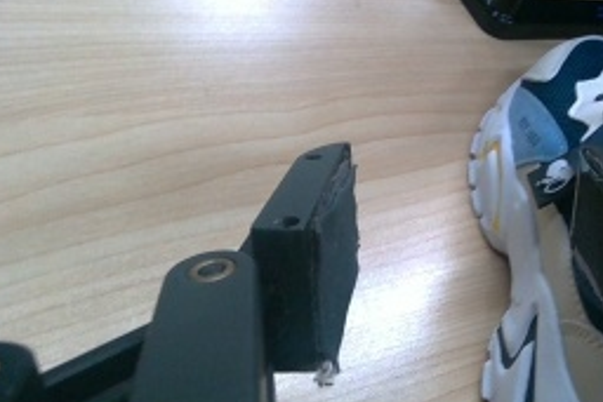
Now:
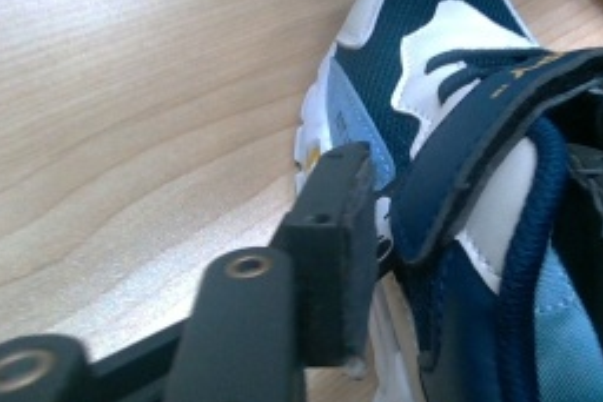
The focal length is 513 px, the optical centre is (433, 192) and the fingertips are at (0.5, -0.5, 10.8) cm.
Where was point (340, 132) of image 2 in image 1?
[522, 129]
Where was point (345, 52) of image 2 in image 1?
[532, 84]
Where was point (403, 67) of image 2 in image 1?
[578, 96]
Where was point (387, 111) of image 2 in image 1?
[565, 117]
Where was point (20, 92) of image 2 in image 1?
[305, 60]
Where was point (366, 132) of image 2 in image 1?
[548, 126]
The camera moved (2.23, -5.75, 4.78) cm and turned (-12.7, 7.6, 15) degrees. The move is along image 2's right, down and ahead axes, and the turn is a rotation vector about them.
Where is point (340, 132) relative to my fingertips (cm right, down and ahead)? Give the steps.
In image 1: (522, 129)
Lens distortion: small
With the camera's turn undone = (522, 129) rotated by (12.7, -7.6, -15) degrees = (421, -2)
Shift in y = -2 − 132 = -134 px
Pixels from centre = -2 − 192 = -194 px
Depth = (focal length × move down − pixels from centre × move ahead) / shift = (513 × (-5.75) − (-194) × 4.78) / (-134) = (-2949.75 − (-927.32)) / (-134) = -2022.43 / (-134) = 15.1 cm
Right of the camera = (x − centre x) × depth / focal length = (340 − 433) × 15.1 / 513 = -2.7 cm
Down from the camera = (y − centre y) × depth / focal length = (132 − 192) × 15.1 / 513 = -1.8 cm
From the fingertips = (right, down, depth) − fingertips = (-2.7, -1.8, 15.1) − (0.5, -0.5, 10.8) = (-3.2, -1.3, 4.3) cm
Would closing now pinch that exact spot? no
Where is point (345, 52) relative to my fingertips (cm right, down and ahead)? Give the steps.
In image 1: (532, 84)
Lens distortion: small
With the camera's turn undone = (532, 84) rotated by (12.7, -7.6, -15) degrees = (420, -54)
Shift in y = -54 − 52 = -106 px
Pixels from centre = -54 − 192 = -246 px
Depth = (focal length × move down − pixels from centre × move ahead) / shift = (513 × (-5.75) − (-246) × 4.78) / (-106) = (-2949.75 − (-1175.88)) / (-106) = -1773.87 / (-106) = 16.7 cm
Right of the camera = (x − centre x) × depth / focal length = (345 − 433) × 16.7 / 513 = -2.9 cm
Down from the camera = (y − centre y) × depth / focal length = (52 − 192) × 16.7 / 513 = -4.6 cm
From the fingertips = (right, down, depth) − fingertips = (-2.9, -4.6, 16.7) − (0.5, -0.5, 10.8) = (-3.4, -4.1, 5.9) cm
Would closing now pinch that exact spot? no
